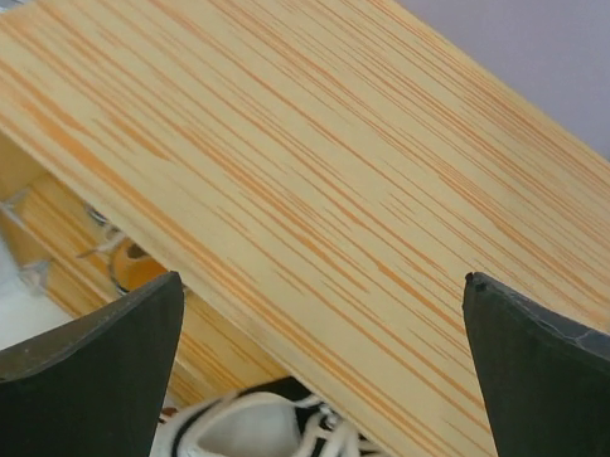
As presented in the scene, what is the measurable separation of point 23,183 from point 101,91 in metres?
0.163

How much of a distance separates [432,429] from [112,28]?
29.6cm

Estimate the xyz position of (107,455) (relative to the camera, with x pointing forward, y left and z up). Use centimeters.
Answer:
(10.0, 3.9, -4.5)

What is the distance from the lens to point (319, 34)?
35.5cm

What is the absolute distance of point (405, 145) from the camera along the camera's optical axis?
1.099 ft

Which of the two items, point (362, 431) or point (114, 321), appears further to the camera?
point (362, 431)

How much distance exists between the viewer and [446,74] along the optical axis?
376 millimetres

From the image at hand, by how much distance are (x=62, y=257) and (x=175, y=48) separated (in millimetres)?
190

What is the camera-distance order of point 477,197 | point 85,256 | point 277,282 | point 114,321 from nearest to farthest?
point 114,321 → point 277,282 → point 477,197 → point 85,256

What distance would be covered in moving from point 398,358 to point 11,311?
42.4 centimetres

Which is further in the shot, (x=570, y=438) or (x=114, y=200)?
(x=114, y=200)

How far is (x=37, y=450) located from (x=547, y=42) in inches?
26.09

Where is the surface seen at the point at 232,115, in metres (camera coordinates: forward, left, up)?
(0.303, 0.044, 0.070)

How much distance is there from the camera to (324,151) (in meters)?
0.313

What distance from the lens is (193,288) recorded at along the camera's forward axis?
24.7 cm

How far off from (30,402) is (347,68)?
0.316 m

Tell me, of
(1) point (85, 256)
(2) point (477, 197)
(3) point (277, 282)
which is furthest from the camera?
(1) point (85, 256)

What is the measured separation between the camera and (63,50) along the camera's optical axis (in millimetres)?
287

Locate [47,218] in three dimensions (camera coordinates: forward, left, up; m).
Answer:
(0.401, 0.206, 0.008)

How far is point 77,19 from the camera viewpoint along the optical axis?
29.9 centimetres

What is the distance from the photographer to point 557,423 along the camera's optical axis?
0.088 meters

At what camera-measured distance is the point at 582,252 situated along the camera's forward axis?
33.7 centimetres

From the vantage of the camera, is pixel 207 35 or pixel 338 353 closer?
pixel 338 353
